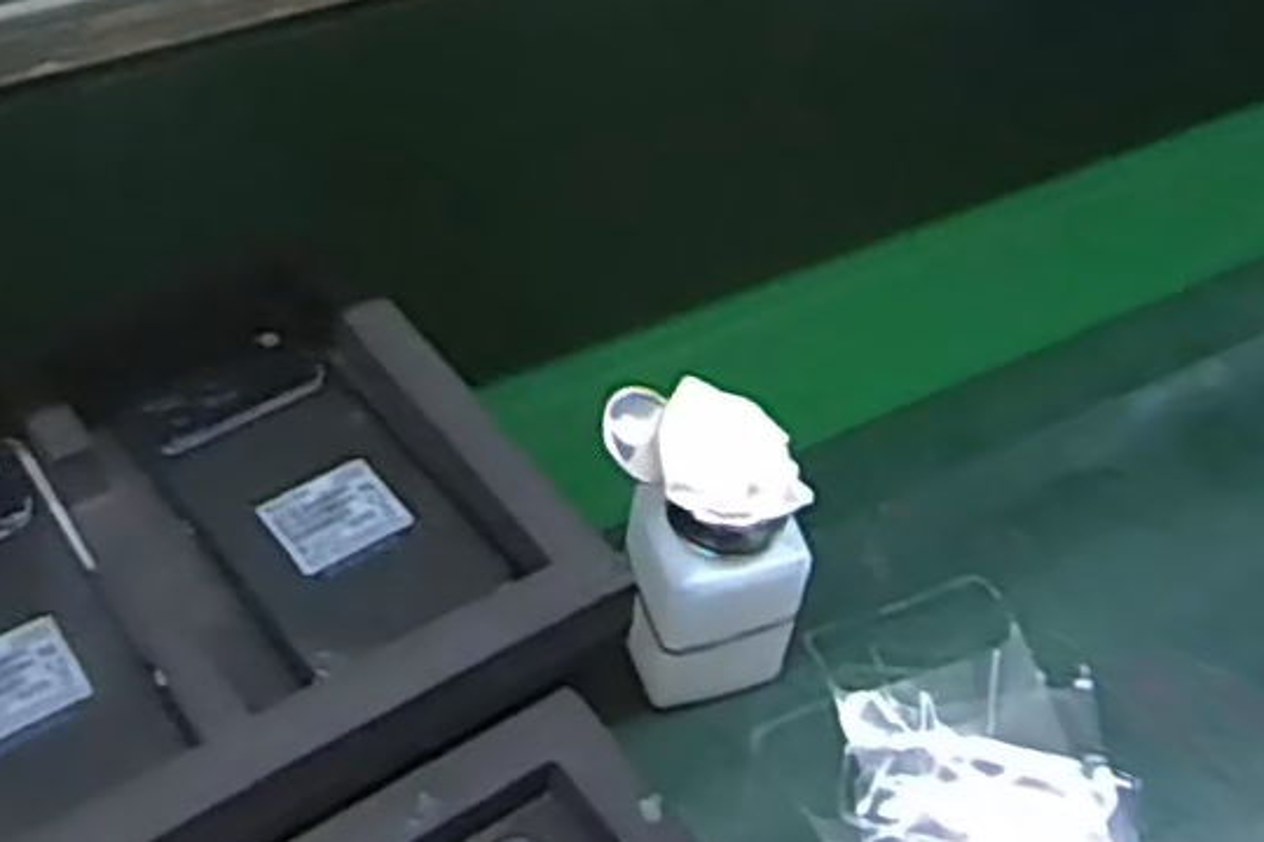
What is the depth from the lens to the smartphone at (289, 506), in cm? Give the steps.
Edge pixels: (209, 365), (417, 629)
Physical size parallel to the image plane ≈ 11.2 cm
Apparent size = sqrt((417 - 209)^2 + (629 - 365)^2) = 336 px
Focal length ≈ 1500 px
Depth = focal length * physical size / apparent size = 1500 * 11.2 / 336 = 50.0 cm
